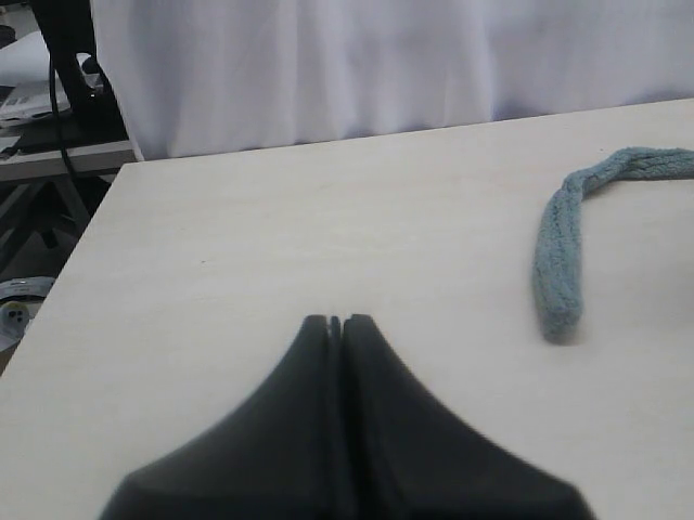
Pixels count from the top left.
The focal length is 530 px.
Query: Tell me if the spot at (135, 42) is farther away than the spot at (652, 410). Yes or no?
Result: Yes
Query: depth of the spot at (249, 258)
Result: 49.1 cm
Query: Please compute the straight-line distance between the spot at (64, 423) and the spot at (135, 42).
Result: 43.9 cm
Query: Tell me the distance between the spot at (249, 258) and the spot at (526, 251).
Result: 24.5 cm
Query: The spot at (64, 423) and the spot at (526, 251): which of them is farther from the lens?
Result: The spot at (526, 251)
